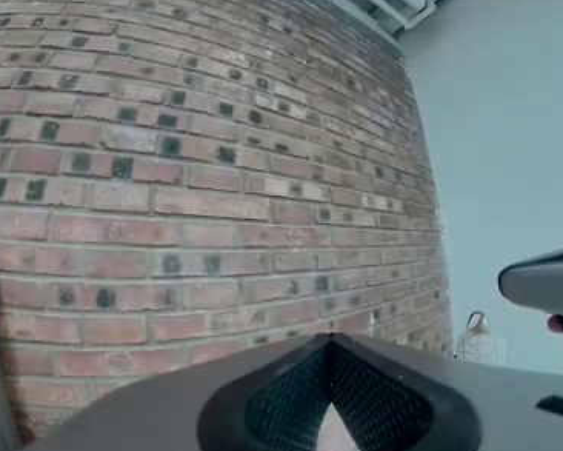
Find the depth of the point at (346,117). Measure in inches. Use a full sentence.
Measured from the camera, the point at (346,117) is 27.6 inches away.
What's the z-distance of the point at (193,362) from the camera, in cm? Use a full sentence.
The point at (193,362) has a depth from the camera of 39.4 centimetres.
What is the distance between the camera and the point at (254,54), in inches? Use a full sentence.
Relative to the camera, the point at (254,54) sits at a depth of 22.8 inches.
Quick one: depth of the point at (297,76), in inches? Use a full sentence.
The camera is separated from the point at (297,76) by 25.0 inches.
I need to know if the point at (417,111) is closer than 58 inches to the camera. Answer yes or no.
Yes.
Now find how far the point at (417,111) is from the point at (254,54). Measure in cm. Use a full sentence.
The 3D distance between the point at (254,54) and the point at (417,111) comes to 86.7 centimetres.
